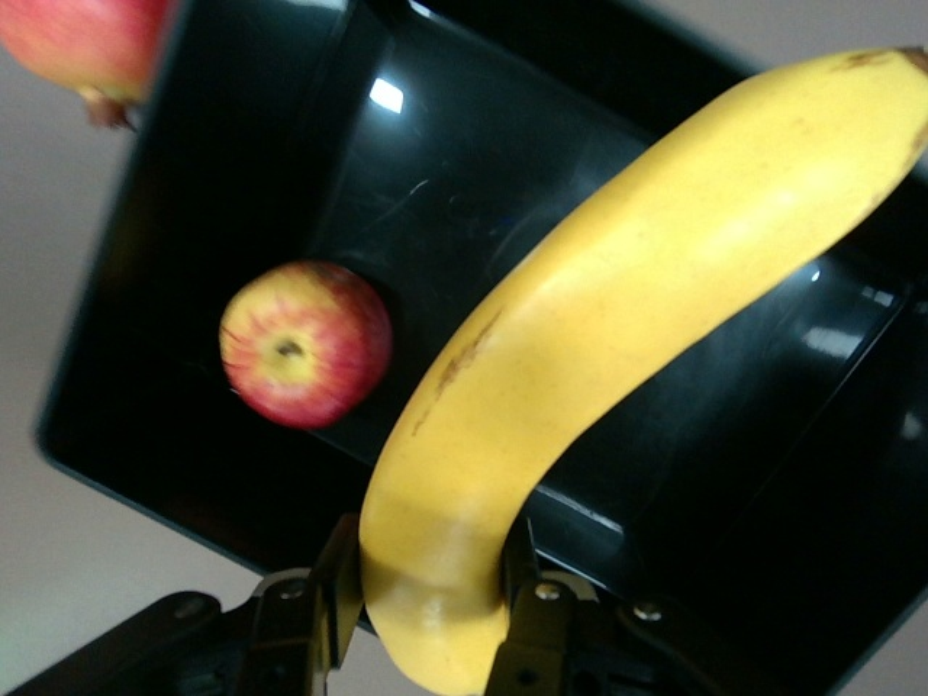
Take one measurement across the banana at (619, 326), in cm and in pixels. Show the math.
True size: about 16.0 cm
Edge pixels: (374, 626), (845, 52)
Size in the image = sqrt((845 - 374)^2 + (626 - 52)^2) = 743 px
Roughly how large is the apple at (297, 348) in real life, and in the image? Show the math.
True size: about 7.4 cm
Edge pixels: (245, 401), (365, 281)
Size in the image = sqrt((365 - 245)^2 + (401 - 281)^2) = 170 px
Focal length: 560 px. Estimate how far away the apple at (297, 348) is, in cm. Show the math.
Depth = focal length * true size / size in the image = 560 * 7.4 / 170 = 24.4 cm
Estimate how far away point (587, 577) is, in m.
0.314
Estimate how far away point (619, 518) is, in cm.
30.6
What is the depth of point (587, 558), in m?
0.313
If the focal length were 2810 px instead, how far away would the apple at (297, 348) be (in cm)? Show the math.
Depth = focal length * true size / size in the image = 2810 * 7.4 / 170 = 122.3 cm
